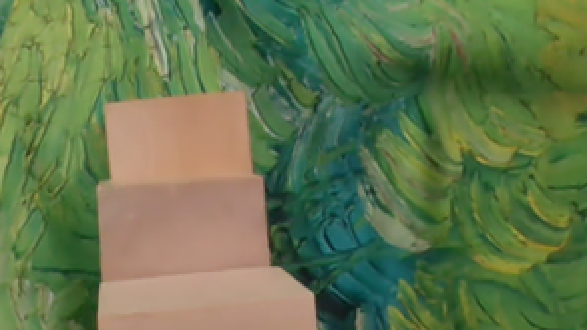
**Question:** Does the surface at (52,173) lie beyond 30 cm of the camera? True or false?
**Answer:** true

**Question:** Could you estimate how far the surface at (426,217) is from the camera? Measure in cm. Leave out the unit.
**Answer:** 43.2

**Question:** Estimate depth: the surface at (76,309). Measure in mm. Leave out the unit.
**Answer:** 404

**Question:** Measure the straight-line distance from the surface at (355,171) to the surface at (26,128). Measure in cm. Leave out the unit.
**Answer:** 15.4

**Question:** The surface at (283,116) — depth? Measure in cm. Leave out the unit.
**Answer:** 42.0

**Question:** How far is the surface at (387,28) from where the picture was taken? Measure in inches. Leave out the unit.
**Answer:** 16.3

